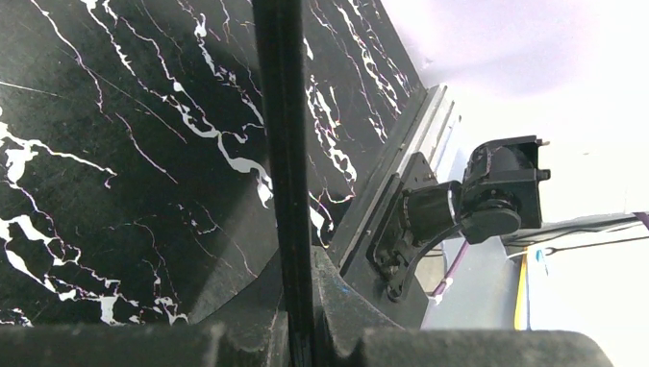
The spot at x=49, y=303 and the spot at x=289, y=80: which of them is farther from the lens? Answer in a sentence. Of the spot at x=49, y=303 and the spot at x=289, y=80, the one sitting further away is the spot at x=49, y=303.
The spot at x=200, y=318 is it farther from camera than the spot at x=514, y=171? Reply YES or NO. NO
which is nearer, the spot at x=350, y=44 or the spot at x=209, y=185
Answer in a sentence. Between the spot at x=350, y=44 and the spot at x=209, y=185, the one more in the foreground is the spot at x=209, y=185.
From the camera, how far is the spot at x=514, y=91, in centimeters? Answer in a sentence. The spot at x=514, y=91 lies at roughly 65.2 centimetres from the camera.
So how far is the spot at x=514, y=91 from the spot at x=49, y=303, in centimeters? Answer in a sentence. The actual distance between the spot at x=514, y=91 and the spot at x=49, y=303 is close to 65.6 centimetres.
